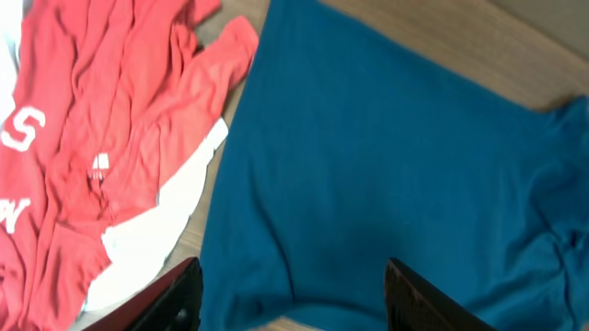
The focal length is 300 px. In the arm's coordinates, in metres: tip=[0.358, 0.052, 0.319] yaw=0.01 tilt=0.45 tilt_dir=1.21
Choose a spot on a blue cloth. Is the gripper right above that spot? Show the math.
Blue cloth: at (387, 164)
Spot straight below the gripper: (252, 181)
Gap right in the image ≈ 0.205 m
Gap up in the image ≈ 0.025 m
Image right, in the arm's axes = (cos(yaw), sin(yaw)) = (cos(0.01), sin(0.01)) = (1.000, 0.010)
Image up, in the arm's axes = (-sin(yaw), cos(yaw)) = (-0.010, 1.000)
Move = gap right * image right + gap up * image up = 0.205 * (1.000, 0.010) + 0.025 * (-0.010, 1.000) = (0.205, 0.027) m
Goal = tip + move = (0.358, 0.052) + (0.205, 0.027) = (0.563, 0.079) m
Distance to move = sqrt(0.205^2 + 0.027^2) = 0.207 m
Lined up (within 0.02 m)? 0.207 >= 0.02, so no
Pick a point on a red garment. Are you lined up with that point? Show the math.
Red garment: at (120, 95)
Spot straight below the gripper: (252, 181)
Gap right in the image ≈ -0.162 m
Gap up in the image ≈ 0.109 m
Image right, in the arm's axes = (cos(yaw), sin(yaw)) = (cos(0.01), sin(0.01)) = (1.000, 0.010)
Image up, in the arm's axes = (-sin(yaw), cos(yaw)) = (-0.010, 1.000)
Move = gap right * image right + gap up * image up = -0.162 * (1.000, 0.010) + 0.109 * (-0.010, 1.000) = (-0.163, 0.107) m
Goal = tip + move = (0.358, 0.052) + (-0.163, 0.107) = (0.195, 0.159) m
Distance to move = sqrt((-0.163)^2 + 0.107^2) = 0.195 m
Lined up (within 0.02 m)? 0.195 >= 0.02, so no
